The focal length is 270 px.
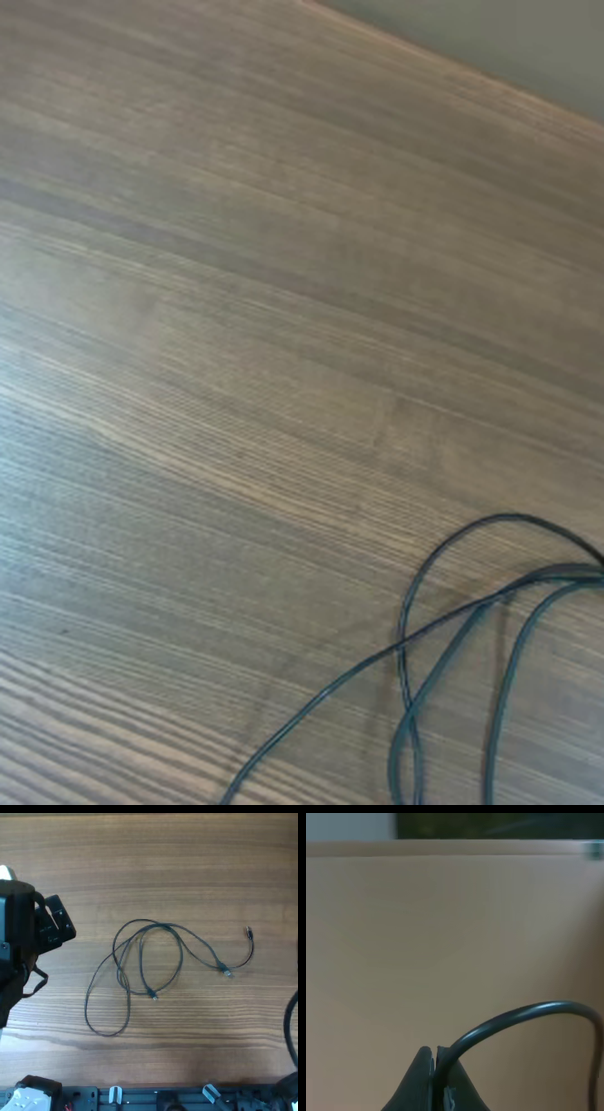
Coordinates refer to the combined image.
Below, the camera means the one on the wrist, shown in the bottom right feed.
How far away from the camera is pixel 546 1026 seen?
0.696 m

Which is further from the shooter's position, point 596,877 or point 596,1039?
point 596,1039

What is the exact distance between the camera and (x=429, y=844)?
572 millimetres

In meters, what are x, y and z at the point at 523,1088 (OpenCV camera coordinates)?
(0.178, 0.332, 0.715)

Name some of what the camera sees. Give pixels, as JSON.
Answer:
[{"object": "cord", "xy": [539, 1010]}]

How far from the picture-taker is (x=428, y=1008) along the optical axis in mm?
633

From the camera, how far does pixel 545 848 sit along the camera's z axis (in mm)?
621

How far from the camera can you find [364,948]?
22.70 inches

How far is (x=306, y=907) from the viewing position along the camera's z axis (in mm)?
536

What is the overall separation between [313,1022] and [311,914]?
0.239 meters

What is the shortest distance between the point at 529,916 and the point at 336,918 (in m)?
0.434

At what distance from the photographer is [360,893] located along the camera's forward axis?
1.819ft

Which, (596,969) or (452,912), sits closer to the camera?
(452,912)

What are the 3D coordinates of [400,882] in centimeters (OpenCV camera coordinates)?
(-11.7, -17.0, 56.8)

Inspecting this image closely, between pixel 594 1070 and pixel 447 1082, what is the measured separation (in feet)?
2.728

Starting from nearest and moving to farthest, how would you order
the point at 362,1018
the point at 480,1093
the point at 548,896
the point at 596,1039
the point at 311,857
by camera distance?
the point at 311,857
the point at 362,1018
the point at 548,896
the point at 480,1093
the point at 596,1039

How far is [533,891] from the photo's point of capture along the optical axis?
0.635m

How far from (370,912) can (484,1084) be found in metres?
0.510
